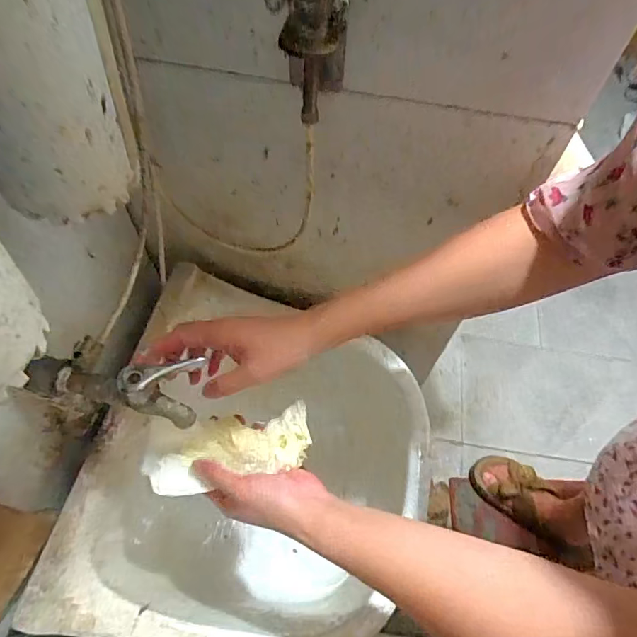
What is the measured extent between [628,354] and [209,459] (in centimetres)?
121.4

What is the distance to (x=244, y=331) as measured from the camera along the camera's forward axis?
1.374 ft

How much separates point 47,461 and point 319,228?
0.391 metres

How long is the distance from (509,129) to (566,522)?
33.91 inches

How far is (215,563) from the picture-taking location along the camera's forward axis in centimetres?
69.7

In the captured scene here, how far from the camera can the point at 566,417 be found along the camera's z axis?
44.36 inches

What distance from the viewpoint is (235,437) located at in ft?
1.521

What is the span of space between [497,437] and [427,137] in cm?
89.9

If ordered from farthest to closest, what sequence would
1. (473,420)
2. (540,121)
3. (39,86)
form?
(473,420) > (540,121) > (39,86)

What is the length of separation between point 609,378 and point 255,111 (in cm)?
121.1

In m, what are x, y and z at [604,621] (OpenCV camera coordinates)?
(0.168, 0.178, 0.271)

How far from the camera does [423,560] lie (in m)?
0.346

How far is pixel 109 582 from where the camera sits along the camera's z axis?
1.586ft

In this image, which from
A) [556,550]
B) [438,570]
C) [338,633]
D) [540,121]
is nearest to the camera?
[438,570]

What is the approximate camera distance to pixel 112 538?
51.1 cm

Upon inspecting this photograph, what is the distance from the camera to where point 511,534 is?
0.954m

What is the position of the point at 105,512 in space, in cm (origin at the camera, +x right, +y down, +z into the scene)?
(-22.9, 20.8, 49.6)

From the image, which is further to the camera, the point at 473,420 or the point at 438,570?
the point at 473,420

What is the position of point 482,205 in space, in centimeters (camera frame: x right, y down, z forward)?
(16.5, -11.3, 46.4)

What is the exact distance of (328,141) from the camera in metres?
0.429

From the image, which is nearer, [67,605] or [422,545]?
[422,545]

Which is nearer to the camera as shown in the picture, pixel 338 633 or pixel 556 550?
pixel 338 633

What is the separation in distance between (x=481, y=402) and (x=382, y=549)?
0.892m
